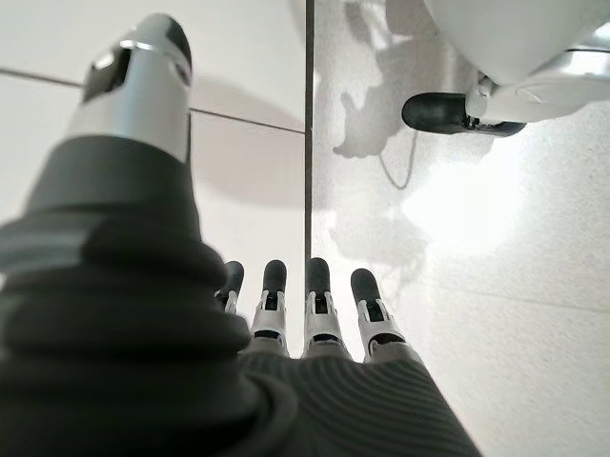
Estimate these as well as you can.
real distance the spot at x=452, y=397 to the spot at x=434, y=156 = 49 centimetres
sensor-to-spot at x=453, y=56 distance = 51 centimetres
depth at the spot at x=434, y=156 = 56 centimetres
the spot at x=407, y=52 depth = 54 centimetres
